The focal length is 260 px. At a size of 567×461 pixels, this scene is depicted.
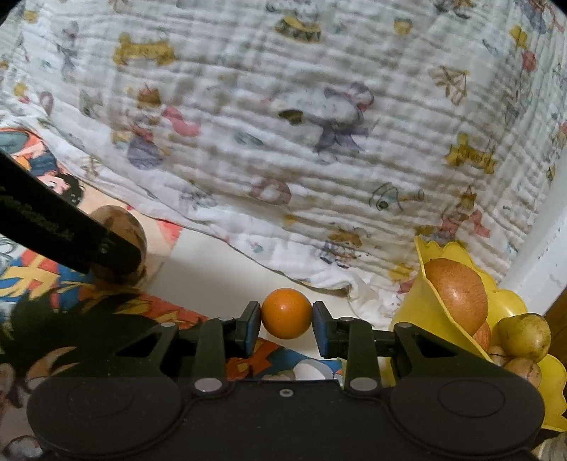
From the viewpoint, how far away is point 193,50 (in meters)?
0.164

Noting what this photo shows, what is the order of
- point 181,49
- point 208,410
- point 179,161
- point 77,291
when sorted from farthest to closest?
1. point 179,161
2. point 181,49
3. point 77,291
4. point 208,410

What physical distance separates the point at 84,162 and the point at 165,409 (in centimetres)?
27.6

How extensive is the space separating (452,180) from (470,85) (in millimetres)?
90

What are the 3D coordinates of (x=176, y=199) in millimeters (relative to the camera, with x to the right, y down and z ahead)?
(-105, -42, 235)

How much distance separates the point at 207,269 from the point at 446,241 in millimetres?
238

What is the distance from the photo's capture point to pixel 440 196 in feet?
0.691

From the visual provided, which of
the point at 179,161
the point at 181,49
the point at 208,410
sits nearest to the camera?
the point at 208,410

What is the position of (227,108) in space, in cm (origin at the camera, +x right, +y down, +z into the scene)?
(-4.8, -10.9, 19.0)

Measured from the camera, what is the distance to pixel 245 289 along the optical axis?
0.220 m

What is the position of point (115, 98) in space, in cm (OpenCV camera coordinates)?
(-16.1, -13.7, 18.3)

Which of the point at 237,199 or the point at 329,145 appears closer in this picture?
the point at 329,145

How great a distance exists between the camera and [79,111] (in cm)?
19.1

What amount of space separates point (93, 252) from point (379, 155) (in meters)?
0.204

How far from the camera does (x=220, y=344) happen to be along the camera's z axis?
0.247ft

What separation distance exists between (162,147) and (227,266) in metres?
0.124

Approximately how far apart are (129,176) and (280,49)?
18.0 centimetres

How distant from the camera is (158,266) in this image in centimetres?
19.6

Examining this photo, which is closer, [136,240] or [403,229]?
[136,240]

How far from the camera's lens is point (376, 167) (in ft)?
0.669

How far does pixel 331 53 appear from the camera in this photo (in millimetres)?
161

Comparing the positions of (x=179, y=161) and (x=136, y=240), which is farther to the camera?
(x=179, y=161)

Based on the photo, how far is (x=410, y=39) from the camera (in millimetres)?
144
